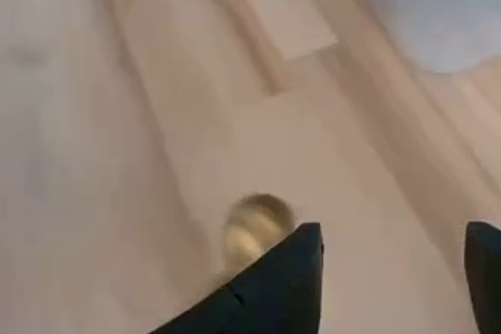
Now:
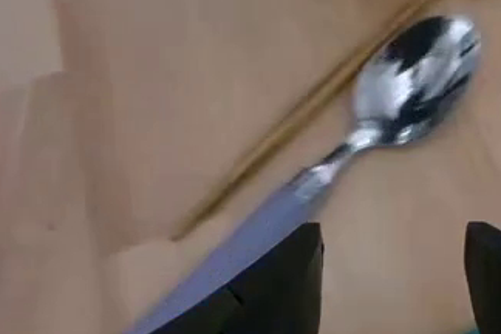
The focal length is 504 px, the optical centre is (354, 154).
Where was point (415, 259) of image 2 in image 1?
out of view
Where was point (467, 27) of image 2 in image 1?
hidden
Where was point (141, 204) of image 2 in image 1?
out of view
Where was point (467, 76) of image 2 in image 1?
out of view
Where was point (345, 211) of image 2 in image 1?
out of view
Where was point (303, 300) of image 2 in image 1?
on the gripper
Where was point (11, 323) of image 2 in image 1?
out of view
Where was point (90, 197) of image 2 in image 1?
out of view
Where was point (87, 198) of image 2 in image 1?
out of view
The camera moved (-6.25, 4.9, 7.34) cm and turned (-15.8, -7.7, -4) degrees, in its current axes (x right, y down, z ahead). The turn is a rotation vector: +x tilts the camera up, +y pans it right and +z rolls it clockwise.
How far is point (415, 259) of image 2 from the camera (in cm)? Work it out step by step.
Match in image 1: out of view, so can't triangulate
Estimated depth ≈ 16.7 cm
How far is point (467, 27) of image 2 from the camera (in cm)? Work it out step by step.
Match in image 1: hidden, so can't triangulate
Estimated depth ≈ 17.4 cm
